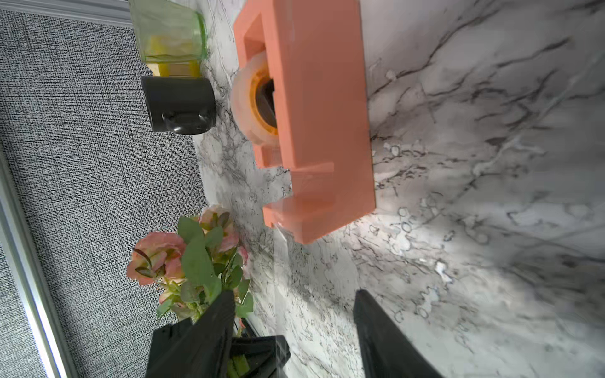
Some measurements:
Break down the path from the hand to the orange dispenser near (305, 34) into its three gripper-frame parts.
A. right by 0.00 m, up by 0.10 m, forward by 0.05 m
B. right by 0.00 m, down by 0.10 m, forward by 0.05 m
A.
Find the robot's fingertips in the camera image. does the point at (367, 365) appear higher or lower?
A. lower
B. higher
A.
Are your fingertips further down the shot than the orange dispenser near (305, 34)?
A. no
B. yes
B.
